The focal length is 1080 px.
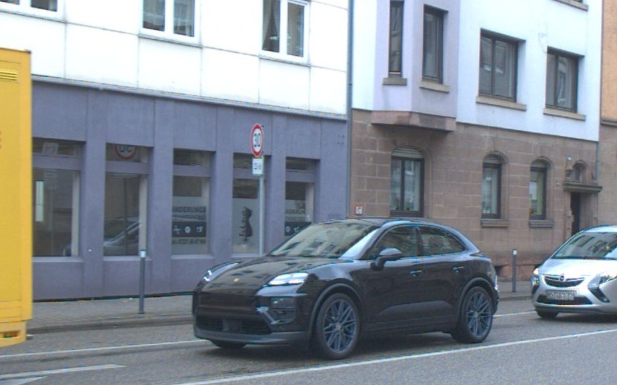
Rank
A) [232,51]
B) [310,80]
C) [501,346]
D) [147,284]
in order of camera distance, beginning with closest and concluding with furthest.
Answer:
[501,346] < [147,284] < [232,51] < [310,80]

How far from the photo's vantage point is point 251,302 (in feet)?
40.4

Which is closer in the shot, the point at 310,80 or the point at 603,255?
the point at 603,255

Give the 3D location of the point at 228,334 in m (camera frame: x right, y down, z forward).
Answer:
(-0.93, 1.57, 12.47)

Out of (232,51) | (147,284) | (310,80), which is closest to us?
(147,284)

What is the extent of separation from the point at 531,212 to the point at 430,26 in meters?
9.40

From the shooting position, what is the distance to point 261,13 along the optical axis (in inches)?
903

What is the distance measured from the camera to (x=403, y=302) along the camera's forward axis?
42.7ft

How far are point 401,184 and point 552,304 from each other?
9.10 m

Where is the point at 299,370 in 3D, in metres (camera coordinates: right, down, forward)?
(-0.10, 1.82, 11.53)

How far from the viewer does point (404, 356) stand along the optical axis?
13.0 metres

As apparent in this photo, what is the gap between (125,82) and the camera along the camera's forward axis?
20316mm

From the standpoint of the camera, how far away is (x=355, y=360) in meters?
12.4

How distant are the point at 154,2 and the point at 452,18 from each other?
8.74m

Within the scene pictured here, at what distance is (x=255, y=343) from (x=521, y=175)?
1997 cm

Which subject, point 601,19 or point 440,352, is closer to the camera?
point 440,352

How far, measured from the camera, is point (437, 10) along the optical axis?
26.6m

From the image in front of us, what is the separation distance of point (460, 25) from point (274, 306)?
16776 millimetres

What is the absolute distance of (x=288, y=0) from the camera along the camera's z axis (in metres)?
23.6

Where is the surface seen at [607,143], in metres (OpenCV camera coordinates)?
(9.71, -1.52, 34.71)

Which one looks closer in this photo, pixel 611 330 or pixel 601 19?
pixel 611 330

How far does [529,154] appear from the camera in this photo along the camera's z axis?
31.1 metres

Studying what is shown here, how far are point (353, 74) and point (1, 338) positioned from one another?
54.9 feet
